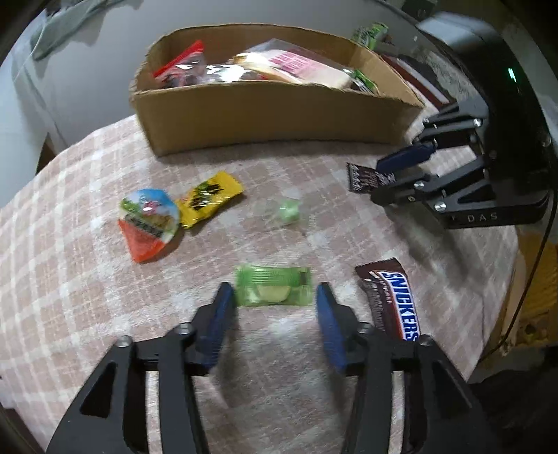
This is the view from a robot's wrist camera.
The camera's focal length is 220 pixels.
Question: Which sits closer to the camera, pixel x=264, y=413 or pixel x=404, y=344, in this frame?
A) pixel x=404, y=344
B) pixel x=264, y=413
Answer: A)

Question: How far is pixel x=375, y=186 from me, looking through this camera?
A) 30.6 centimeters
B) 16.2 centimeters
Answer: B)

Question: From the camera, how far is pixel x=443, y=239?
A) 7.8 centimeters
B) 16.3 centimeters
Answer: B)

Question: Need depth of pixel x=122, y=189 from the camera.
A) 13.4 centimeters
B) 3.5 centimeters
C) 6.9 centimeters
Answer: A)

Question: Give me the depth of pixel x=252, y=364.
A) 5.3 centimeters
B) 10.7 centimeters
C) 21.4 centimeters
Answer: B)

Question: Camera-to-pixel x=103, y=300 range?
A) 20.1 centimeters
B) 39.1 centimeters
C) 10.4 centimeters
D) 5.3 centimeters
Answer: C)

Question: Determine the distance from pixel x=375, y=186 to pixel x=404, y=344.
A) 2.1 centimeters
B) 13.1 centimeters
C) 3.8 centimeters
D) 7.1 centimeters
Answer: B)

